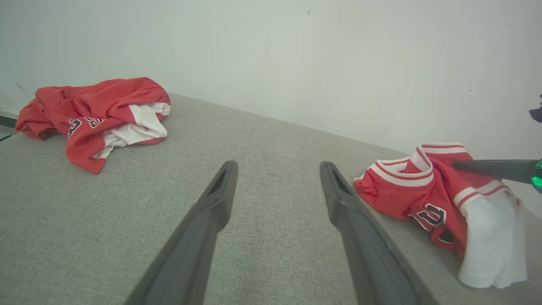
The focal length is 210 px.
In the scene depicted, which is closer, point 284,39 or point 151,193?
point 151,193

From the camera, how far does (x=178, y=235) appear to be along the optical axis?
0.07 m

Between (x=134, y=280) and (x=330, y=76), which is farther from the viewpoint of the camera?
(x=330, y=76)

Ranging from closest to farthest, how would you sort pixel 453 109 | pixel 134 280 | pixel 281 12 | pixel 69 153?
1. pixel 134 280
2. pixel 69 153
3. pixel 281 12
4. pixel 453 109

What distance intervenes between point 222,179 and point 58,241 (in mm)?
190

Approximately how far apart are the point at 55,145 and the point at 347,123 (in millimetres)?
698

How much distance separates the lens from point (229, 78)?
61.7 cm

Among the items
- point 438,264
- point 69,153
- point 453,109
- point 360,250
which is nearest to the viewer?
point 360,250

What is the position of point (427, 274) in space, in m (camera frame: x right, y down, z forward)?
(0.180, 0.131, 0.226)

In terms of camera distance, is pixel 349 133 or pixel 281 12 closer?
pixel 281 12

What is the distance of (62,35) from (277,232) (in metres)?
0.83

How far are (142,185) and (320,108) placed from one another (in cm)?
56.5

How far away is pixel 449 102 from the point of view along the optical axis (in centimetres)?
64.0

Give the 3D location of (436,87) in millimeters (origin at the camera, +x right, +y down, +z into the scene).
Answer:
(516, -232, 617)

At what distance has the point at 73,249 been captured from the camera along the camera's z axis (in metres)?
0.17

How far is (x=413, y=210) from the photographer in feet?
0.83

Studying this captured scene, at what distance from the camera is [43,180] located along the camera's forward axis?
0.21 metres

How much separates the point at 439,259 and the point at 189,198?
0.32 metres

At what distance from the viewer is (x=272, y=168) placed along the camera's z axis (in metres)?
0.30

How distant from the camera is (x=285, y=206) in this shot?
25.1cm

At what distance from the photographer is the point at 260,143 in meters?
0.35

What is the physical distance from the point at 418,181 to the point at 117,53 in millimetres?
796

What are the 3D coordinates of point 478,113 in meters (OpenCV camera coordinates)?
(0.699, -0.163, 0.655)
